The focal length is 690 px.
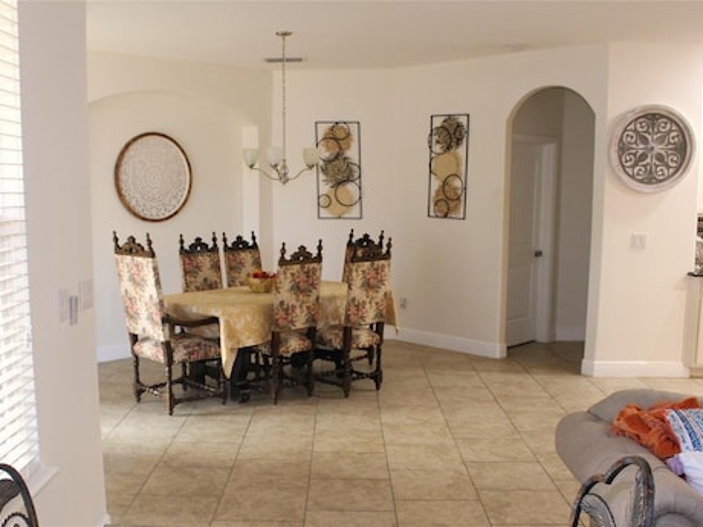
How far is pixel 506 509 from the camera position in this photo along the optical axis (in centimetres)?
345

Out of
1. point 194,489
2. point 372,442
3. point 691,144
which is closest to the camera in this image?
point 194,489

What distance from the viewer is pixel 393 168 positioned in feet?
22.5

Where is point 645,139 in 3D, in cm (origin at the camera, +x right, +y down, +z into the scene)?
(230, -97, 560)

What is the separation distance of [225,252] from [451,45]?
2.51m

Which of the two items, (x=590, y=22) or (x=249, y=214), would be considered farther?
(x=249, y=214)

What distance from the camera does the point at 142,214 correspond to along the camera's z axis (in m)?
6.16

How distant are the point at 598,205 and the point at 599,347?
116 cm

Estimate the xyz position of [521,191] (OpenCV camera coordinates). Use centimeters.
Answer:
(163, -69, 675)

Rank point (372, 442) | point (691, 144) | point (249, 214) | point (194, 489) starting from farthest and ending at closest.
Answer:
point (249, 214) > point (691, 144) > point (372, 442) > point (194, 489)

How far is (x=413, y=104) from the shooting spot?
21.8 ft

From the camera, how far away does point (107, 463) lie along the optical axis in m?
3.85

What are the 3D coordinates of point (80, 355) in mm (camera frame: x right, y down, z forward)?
(-1069, 362, 2637)

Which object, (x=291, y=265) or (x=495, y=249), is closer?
(x=291, y=265)

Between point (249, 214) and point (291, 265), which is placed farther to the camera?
point (249, 214)

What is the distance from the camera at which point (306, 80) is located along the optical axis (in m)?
6.73

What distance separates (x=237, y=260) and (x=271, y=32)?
193 centimetres

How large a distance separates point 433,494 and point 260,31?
3314 mm

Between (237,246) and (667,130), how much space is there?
3.57 m

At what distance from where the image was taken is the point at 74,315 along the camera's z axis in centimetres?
256

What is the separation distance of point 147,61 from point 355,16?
2.17 meters

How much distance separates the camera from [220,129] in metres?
6.64

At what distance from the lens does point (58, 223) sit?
2407 millimetres
